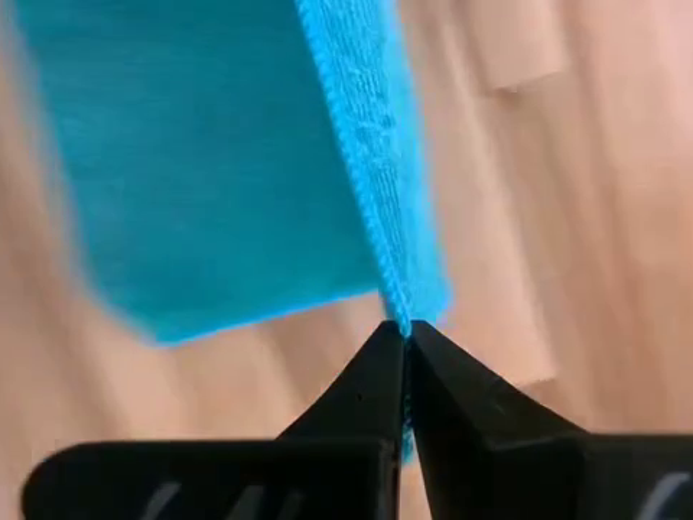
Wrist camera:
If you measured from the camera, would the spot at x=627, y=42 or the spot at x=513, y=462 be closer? the spot at x=513, y=462
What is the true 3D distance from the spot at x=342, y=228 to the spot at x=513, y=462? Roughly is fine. 0.18 m
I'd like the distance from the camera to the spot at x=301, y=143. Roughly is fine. 0.22 m
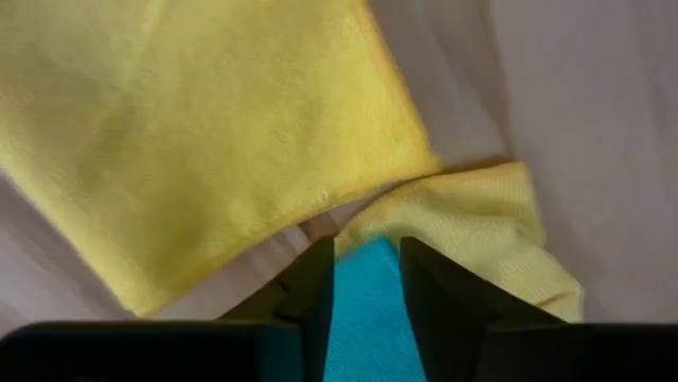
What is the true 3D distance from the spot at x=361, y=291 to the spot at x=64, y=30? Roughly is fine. 0.16 m
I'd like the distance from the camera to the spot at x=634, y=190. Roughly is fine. 0.18 m
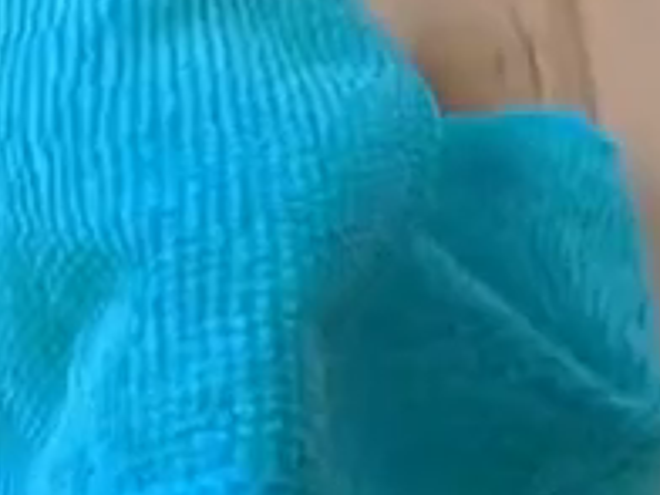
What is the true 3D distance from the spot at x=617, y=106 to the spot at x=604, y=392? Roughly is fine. 0.07 m
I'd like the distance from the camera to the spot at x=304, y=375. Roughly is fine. 0.11 m
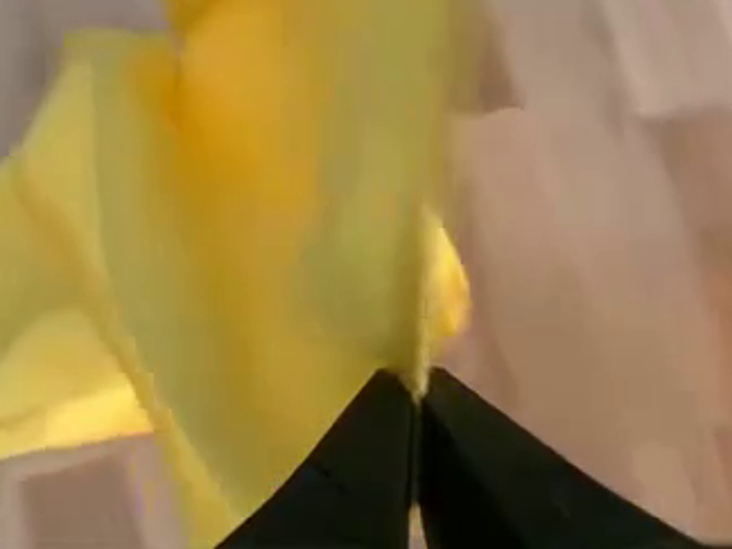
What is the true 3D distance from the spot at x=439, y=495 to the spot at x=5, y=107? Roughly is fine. 0.27 m
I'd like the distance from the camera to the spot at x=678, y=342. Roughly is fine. 0.27 m
